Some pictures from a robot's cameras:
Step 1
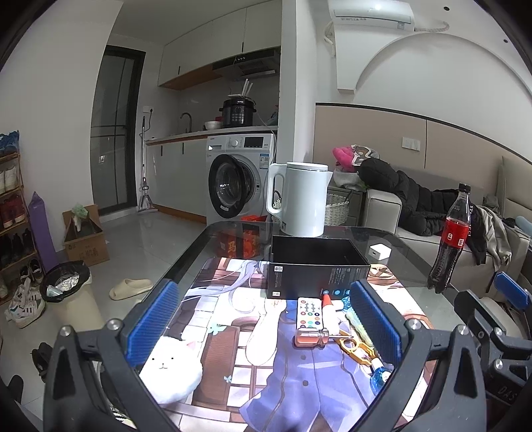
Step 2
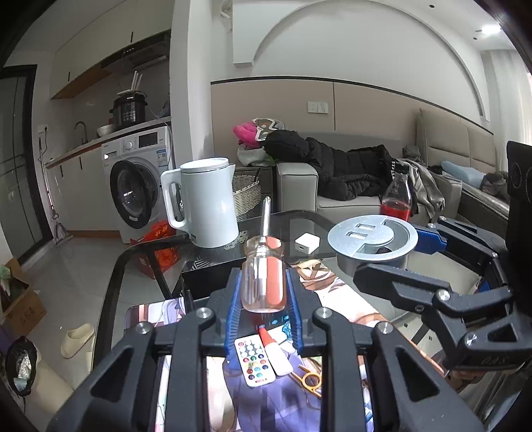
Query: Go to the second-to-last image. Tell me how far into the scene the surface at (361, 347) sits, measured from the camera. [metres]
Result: 0.225 meters
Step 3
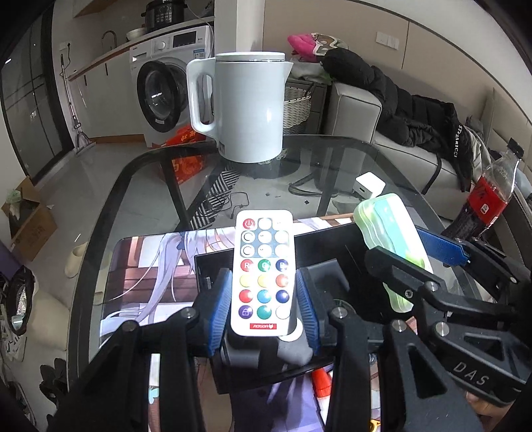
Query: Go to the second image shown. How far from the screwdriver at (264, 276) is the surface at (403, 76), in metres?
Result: 2.333 meters
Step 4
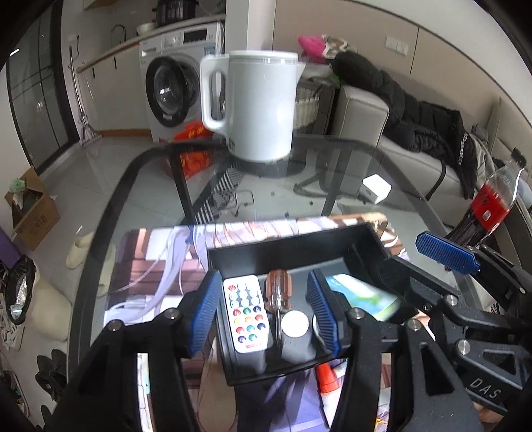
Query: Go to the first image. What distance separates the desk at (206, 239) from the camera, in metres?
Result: 0.577 meters
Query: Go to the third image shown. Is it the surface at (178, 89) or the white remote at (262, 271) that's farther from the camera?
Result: The surface at (178, 89)
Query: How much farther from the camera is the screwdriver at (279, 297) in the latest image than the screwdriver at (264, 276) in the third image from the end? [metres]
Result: 0.092 meters
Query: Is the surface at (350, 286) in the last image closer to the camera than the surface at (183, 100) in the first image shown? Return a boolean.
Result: True
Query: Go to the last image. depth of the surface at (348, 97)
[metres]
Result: 0.657 meters
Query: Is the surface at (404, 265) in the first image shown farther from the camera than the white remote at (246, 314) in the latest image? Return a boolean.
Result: True
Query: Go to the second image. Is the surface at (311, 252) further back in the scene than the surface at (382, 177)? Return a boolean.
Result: False
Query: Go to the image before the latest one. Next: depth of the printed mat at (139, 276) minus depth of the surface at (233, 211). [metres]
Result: -0.091 meters
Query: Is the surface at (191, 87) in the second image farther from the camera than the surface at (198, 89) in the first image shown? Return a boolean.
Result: False
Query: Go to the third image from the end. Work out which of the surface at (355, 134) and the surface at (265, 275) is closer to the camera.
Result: The surface at (265, 275)
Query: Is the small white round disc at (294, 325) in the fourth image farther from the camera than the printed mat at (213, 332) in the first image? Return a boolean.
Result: False
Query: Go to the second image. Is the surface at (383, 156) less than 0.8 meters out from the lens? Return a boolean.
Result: False
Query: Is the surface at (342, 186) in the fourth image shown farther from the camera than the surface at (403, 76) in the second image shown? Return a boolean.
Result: False
